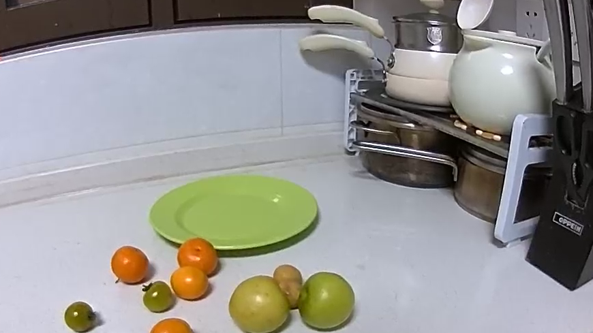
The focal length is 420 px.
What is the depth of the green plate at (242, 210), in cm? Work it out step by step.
Physical span ≈ 21.9 cm
Edges: (149, 217), (317, 207)
Span in the image = √((317 - 149)² + (217 - 207)²) = 168 px
Distance = focal length · physical span / span in the image = 420 · 21.9 / 168 = 54.8 cm
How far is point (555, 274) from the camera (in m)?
0.39
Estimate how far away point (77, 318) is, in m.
0.35
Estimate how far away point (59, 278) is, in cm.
43.8
